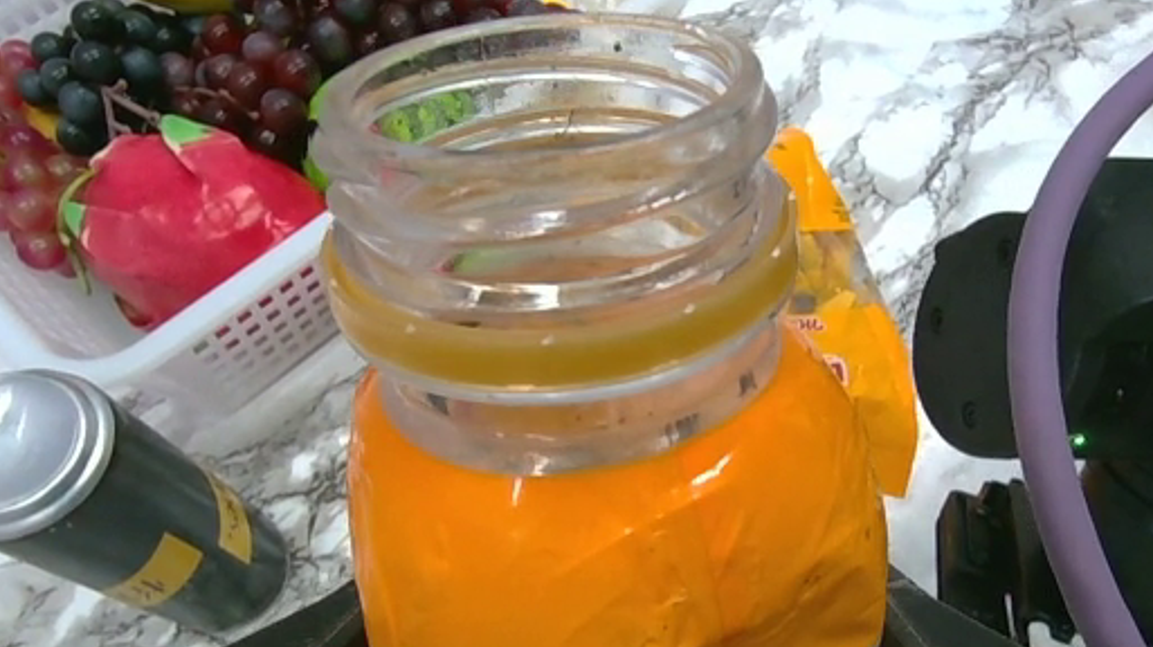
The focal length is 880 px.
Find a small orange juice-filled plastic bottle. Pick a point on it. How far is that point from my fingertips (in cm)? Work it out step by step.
Where the fingertips would meet: pixel (638, 550), depth: about 14.9 cm
Small orange juice-filled plastic bottle: pixel (616, 517), depth: about 7.0 cm
Ahead = object depth - fingertip depth = 7.0 - 14.9 = -7.9 cm
Right of the fingertips: about 0.2 cm
Down from the fingertips: about -1.3 cm
Distance = sqrt(ahead^2 + right^2 + down^2) = sqrt((-7.9)^2 + 0.2^2 + (-1.3)^2) = 8.0 cm
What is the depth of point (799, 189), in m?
0.418
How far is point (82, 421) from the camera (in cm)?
26.2
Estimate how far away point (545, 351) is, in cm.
6.1
